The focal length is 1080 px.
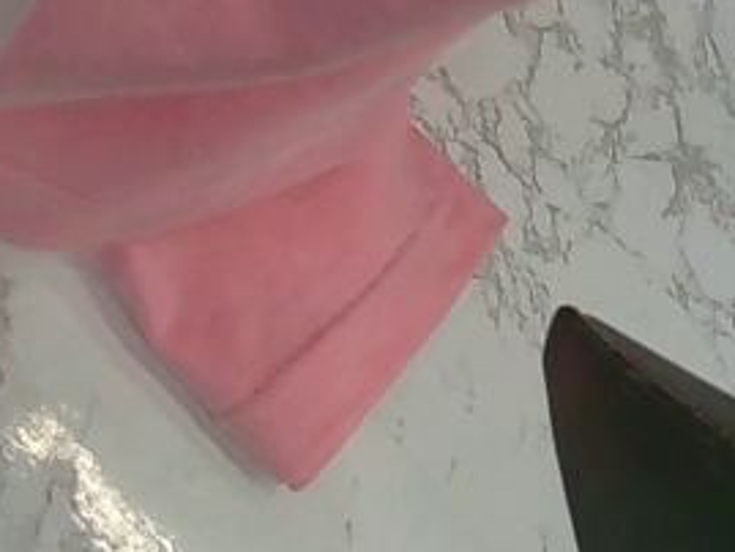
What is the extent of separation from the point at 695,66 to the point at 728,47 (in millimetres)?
21

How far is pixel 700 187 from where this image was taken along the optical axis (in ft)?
1.213

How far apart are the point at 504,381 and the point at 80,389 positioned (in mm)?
122

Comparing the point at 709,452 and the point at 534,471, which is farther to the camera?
the point at 534,471

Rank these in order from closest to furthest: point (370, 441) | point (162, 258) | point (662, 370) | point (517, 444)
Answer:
point (662, 370) → point (162, 258) → point (370, 441) → point (517, 444)

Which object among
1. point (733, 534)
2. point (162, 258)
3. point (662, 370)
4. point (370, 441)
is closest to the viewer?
point (733, 534)

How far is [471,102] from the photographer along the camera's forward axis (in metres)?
0.327

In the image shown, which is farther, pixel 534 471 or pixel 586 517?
pixel 534 471

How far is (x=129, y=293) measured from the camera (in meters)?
0.252

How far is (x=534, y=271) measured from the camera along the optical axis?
32.4cm

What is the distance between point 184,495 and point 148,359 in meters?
0.033

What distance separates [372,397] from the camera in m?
0.277

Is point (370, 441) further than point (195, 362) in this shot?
Yes

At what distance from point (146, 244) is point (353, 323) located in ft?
0.187

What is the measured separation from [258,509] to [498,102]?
147 millimetres

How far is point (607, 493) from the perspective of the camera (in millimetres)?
130

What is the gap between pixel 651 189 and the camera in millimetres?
358

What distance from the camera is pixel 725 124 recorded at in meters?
0.384

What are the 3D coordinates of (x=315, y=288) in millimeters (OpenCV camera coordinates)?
(-13, 3, 268)

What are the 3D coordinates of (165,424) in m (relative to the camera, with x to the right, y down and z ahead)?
(-0.048, 0.035, 0.254)

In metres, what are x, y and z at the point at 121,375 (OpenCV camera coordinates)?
(-0.059, 0.024, 0.251)

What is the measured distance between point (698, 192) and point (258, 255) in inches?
6.85

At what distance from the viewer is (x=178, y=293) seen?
10.00 inches
